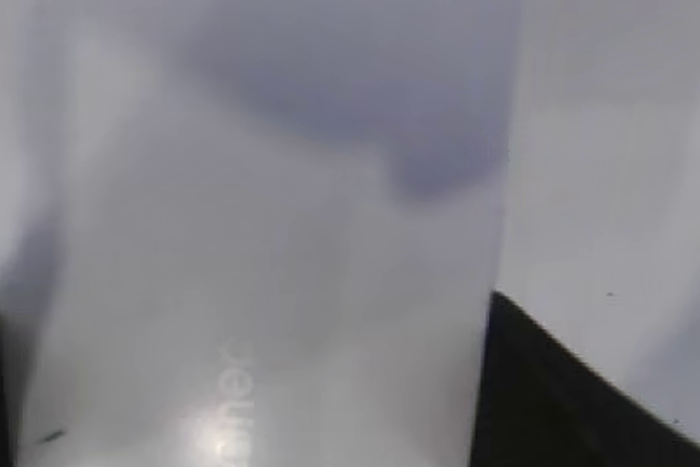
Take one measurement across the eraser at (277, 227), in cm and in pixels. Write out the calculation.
True size ≈ 5.6 cm
Edge pixels: (23, 226), (501, 229)
Size in the image = √((501 - 23)² + (229 - 226)²) = 478 px
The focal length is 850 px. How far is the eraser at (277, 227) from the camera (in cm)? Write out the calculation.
Depth = focal length · true size / size in the image = 850 · 5.6 / 478 = 10.0 cm
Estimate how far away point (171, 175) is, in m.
0.099
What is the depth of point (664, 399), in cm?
23.7
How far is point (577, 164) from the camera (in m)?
0.204
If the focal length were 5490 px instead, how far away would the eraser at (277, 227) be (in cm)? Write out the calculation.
Depth = focal length · true size / size in the image = 5490 · 5.6 / 478 = 64.3 cm
